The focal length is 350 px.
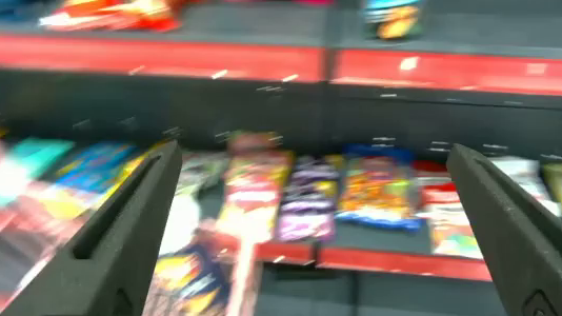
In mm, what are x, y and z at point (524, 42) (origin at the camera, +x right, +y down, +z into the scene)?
(305, -144, 421)

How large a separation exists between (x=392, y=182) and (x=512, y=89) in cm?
38.8

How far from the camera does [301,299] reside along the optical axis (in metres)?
0.997

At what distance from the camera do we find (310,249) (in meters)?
0.689

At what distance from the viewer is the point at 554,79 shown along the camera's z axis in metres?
0.399

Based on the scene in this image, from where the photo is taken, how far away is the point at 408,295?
39.42 inches

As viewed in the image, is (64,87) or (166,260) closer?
(166,260)

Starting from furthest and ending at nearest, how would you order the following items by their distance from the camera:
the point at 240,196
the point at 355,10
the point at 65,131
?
1. the point at 65,131
2. the point at 240,196
3. the point at 355,10

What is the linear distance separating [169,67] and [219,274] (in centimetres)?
28.0

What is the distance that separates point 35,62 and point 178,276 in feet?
1.231

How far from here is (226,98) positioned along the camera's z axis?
2.730 feet

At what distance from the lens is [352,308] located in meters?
0.978

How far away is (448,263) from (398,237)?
4.26 inches

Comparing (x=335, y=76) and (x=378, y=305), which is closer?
(x=335, y=76)

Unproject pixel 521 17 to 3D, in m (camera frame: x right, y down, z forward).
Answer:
(0.354, -0.207, 0.497)

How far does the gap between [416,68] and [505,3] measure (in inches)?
11.28

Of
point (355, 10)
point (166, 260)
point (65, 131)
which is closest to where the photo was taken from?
point (166, 260)

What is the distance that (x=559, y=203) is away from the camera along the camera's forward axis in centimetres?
74.8

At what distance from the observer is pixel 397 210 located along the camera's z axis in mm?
710

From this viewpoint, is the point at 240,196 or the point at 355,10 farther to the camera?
the point at 240,196

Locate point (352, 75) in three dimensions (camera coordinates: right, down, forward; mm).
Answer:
(89, -102, 425)

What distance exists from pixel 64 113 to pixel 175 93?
328mm

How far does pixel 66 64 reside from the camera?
491 millimetres
